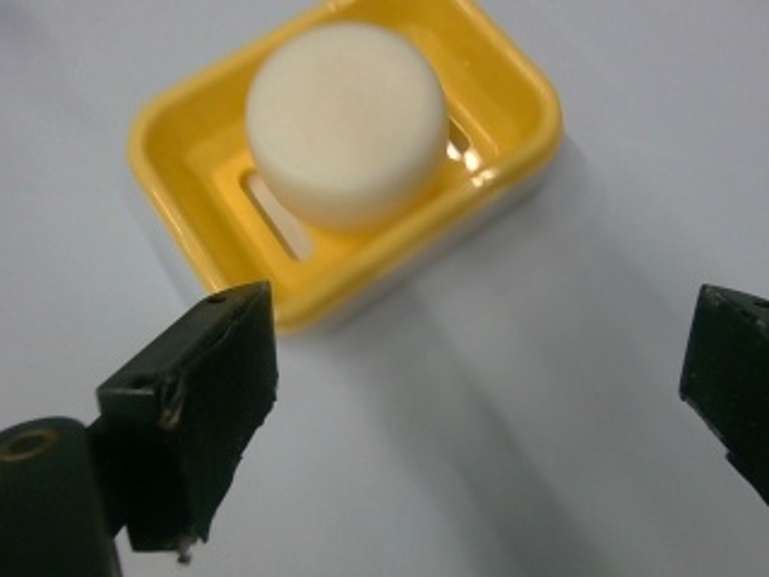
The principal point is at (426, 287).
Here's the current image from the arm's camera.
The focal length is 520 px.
What translation vector, in millimeters, points from the camera to the round white soap bar? Axes: x right, y down, z forward. (-24, -51, 157)
